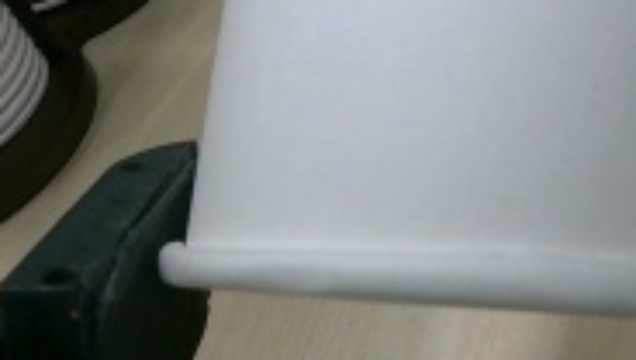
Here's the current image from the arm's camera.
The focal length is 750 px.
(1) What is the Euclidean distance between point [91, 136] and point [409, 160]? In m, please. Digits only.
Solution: 0.226
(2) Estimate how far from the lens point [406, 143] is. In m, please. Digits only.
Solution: 0.068
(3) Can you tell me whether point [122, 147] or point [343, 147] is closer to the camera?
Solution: point [343, 147]
